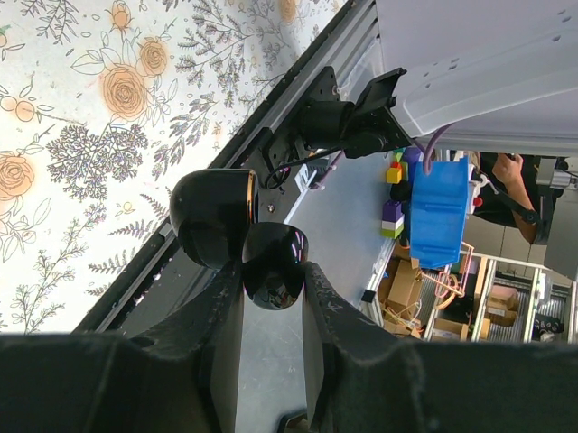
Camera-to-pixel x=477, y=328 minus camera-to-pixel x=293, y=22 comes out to 127.3 inches.
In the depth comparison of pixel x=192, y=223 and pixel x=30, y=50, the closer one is pixel x=192, y=223.
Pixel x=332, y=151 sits 19.2 inches from the camera.
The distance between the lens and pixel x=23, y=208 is 9.8 inches.
